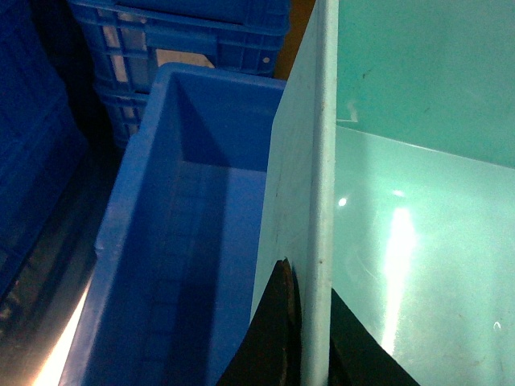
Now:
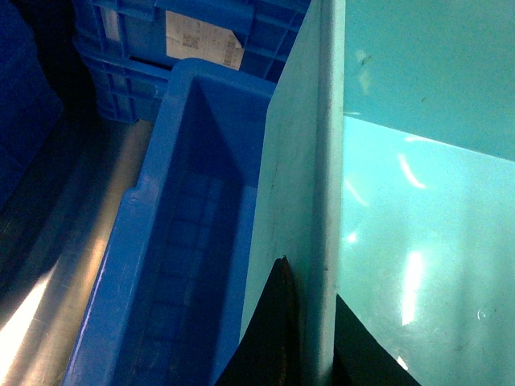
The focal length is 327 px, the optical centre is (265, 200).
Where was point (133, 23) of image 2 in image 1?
[135, 63]
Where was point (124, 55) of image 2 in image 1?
[130, 90]
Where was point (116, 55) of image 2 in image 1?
[124, 90]
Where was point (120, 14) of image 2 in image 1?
[124, 58]
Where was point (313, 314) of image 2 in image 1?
on the gripper
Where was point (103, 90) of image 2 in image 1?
[117, 122]
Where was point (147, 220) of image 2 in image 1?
[142, 156]
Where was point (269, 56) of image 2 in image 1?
[236, 71]
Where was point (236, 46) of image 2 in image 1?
[210, 66]
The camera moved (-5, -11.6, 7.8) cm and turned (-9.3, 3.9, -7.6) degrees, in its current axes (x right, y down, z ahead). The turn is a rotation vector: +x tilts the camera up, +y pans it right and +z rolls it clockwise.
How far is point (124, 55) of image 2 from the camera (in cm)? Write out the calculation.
Same point in image 1: (130, 90)
Lens distortion: small
With the camera's turn undone = (130, 90) rotated by (9.3, -3.9, 7.6) degrees = (113, 1)
Parallax in y = 1 - 55 = -54 px
Pixels from centre = 1 - 200 = -199 px
Depth = (focal length × move down - pixels from centre × move ahead) / parallax = (327 × (-11.6) - (-199) × 7.8) / (-54) = (-3793.2 - (-1552.2)) / (-54) = -2241 / (-54) = 41.5 cm
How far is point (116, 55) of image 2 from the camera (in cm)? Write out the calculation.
Same point in image 1: (124, 90)
Lens distortion: small
With the camera's turn undone = (124, 90) rotated by (9.3, -3.9, 7.6) degrees = (106, 0)
Parallax in y = 0 - 55 = -55 px
Pixels from centre = 0 - 200 = -200 px
Depth = (focal length × move down - pixels from centre × move ahead) / parallax = (327 × (-11.6) - (-200) × 7.8) / (-55) = (-3793.2 - (-1560)) / (-55) = -2233.2 / (-55) = 40.6 cm
